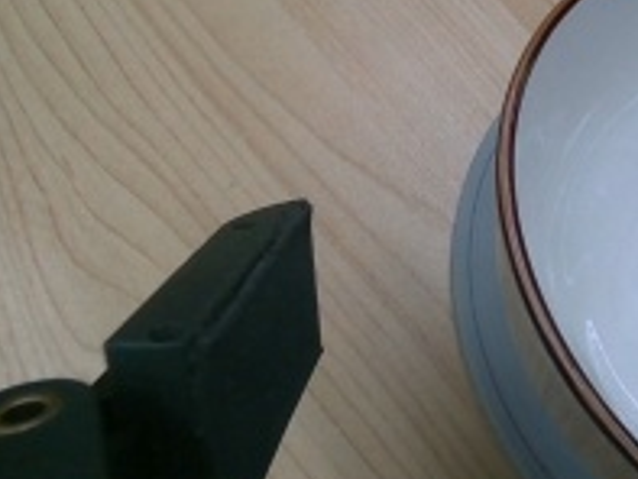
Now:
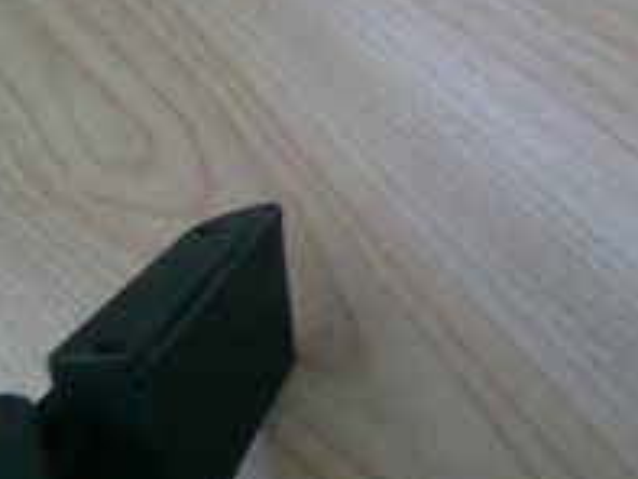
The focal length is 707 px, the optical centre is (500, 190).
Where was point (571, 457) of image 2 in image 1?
out of view
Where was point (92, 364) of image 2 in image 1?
on the gripper
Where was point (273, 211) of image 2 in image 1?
on the gripper
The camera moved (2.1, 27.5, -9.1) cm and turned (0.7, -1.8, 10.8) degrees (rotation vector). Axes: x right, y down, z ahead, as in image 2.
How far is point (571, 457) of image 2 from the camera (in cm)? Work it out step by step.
In image 1: out of view, so can't triangulate
Estimated depth ≈ 9.4 cm
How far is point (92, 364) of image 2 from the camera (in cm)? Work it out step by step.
In image 1: it moves with the camera, so can't triangulate
Estimated depth ≈ 5.6 cm
